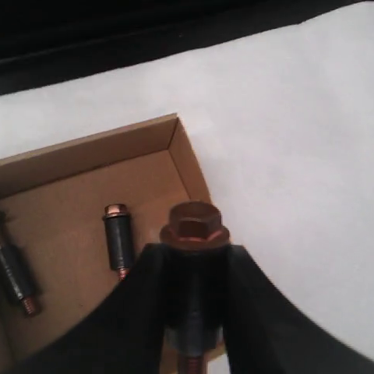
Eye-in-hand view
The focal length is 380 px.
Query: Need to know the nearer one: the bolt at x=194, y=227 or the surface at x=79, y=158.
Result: the bolt at x=194, y=227
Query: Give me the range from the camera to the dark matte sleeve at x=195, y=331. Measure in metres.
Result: 0.110m
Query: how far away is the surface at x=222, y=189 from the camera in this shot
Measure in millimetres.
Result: 351mm
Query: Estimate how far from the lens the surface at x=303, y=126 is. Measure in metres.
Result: 0.400m
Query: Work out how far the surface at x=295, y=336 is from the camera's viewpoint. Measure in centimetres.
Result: 7.1cm
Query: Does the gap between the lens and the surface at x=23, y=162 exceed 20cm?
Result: yes
